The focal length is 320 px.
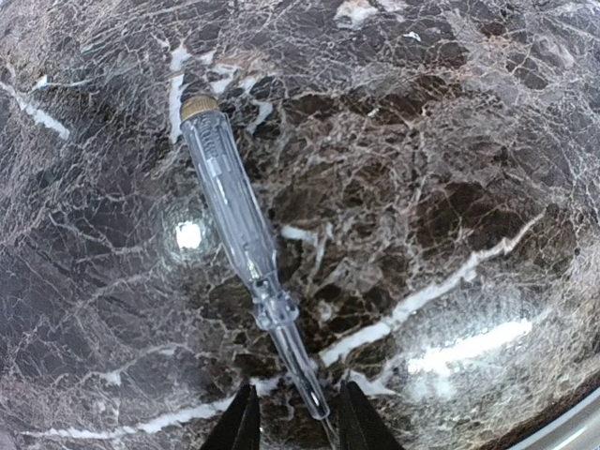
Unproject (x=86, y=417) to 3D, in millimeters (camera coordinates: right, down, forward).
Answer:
(-95, 88, 109)

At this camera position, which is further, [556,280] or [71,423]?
[71,423]

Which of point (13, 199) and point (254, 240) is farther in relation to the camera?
point (13, 199)

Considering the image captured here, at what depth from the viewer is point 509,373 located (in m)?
0.091

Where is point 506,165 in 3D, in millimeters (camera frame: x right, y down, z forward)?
(73, -21, 92)

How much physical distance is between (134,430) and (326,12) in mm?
182

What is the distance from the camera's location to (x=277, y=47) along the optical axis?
100 millimetres

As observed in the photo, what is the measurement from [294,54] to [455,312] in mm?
102

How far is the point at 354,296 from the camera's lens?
0.320 ft

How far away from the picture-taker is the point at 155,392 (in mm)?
104

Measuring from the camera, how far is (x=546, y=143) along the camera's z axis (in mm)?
90

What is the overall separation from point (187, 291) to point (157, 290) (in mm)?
12

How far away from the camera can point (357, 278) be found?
0.097 m

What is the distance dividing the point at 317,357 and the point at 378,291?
0.029 m

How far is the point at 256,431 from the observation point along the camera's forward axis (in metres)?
0.085

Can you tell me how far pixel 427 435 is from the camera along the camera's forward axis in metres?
0.094

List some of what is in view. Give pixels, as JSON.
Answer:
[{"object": "clear-handled screwdriver", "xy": [235, 216]}]
